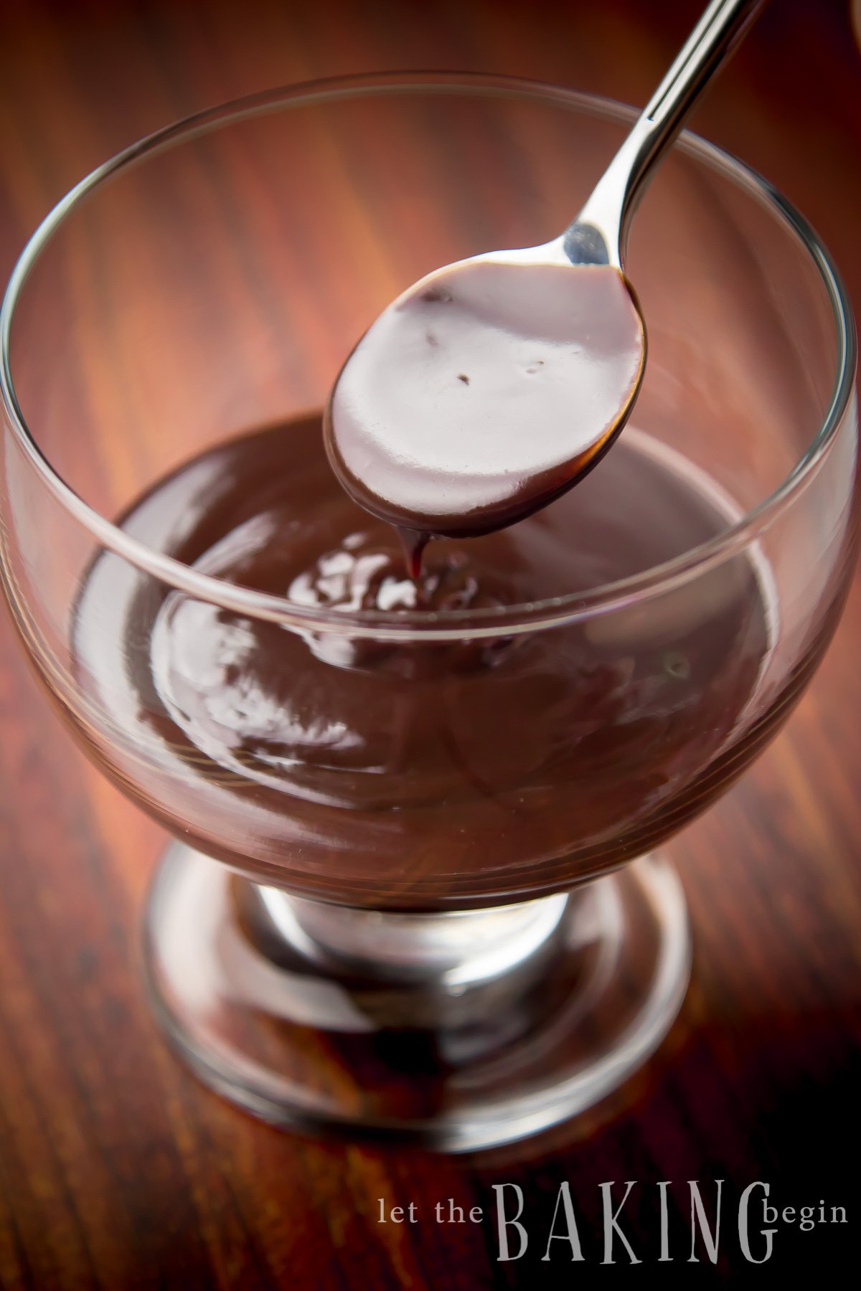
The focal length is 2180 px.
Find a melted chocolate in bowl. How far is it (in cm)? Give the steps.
Position in the image: (420, 713)
Endpoints: (79, 671), (750, 687)
Span in the image = sqrt((750 - 79)^2 + (687 - 671)^2) = 671 px
True span: about 7.2 cm
Depth = focal length * true span / span in the image = 2180 * 7.2 / 671 = 23.4 cm
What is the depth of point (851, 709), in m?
0.295
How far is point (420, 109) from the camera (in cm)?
28.4
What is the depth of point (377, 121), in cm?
28.5
